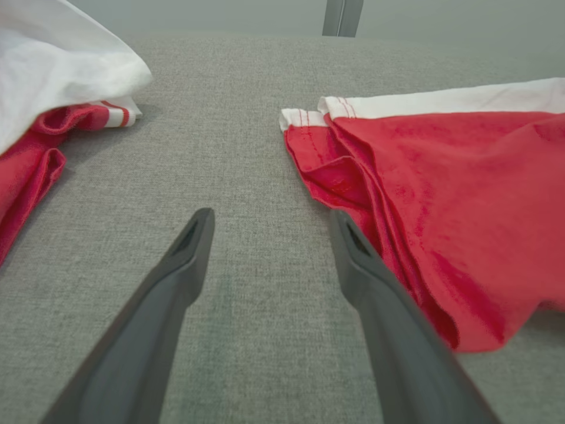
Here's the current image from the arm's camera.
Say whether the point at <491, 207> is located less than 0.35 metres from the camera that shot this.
Yes.
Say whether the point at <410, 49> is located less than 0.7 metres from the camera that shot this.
Yes.
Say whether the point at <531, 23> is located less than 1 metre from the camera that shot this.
Yes.
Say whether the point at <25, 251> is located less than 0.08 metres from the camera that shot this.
No.
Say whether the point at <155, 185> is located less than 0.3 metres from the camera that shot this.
Yes.
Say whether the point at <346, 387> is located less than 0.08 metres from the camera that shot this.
No.
